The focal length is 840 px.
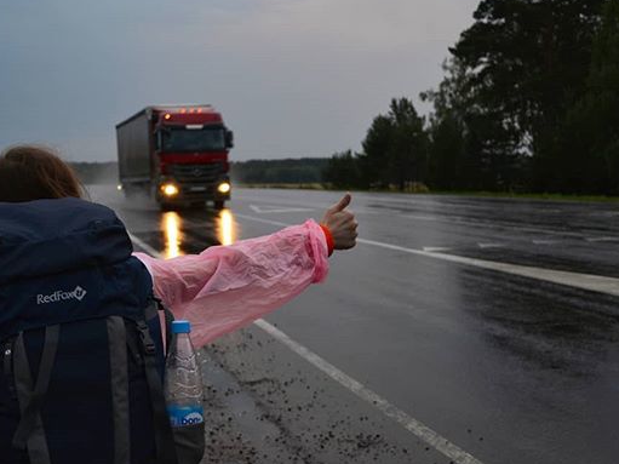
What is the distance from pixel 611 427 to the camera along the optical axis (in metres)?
4.80

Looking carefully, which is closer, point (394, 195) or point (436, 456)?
point (436, 456)

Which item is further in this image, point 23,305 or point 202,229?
point 202,229

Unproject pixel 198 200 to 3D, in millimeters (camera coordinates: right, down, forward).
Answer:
(-3984, -1126, 30081)

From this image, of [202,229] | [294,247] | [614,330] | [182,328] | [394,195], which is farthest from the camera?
[394,195]

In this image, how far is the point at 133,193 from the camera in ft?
126

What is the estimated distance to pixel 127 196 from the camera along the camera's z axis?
134 feet

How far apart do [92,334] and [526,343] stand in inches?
225

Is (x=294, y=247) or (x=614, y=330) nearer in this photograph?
(x=294, y=247)

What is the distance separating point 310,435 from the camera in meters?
4.73

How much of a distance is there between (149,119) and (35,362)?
3052 centimetres

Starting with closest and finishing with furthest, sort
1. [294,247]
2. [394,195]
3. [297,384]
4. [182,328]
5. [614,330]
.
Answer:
[182,328]
[294,247]
[297,384]
[614,330]
[394,195]

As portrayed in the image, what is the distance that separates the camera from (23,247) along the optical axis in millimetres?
1758

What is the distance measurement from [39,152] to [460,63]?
6558 centimetres

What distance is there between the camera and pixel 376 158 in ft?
217

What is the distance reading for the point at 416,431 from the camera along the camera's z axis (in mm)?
4760

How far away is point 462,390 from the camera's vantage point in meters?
5.63

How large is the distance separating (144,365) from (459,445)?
3.05 m

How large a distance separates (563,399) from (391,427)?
1258mm

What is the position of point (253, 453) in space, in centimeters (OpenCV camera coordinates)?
(-29, 117, 445)

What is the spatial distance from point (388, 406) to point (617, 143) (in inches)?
1158

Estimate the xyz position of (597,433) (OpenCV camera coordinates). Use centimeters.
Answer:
(162, 113, 470)

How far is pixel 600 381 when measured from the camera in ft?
18.9
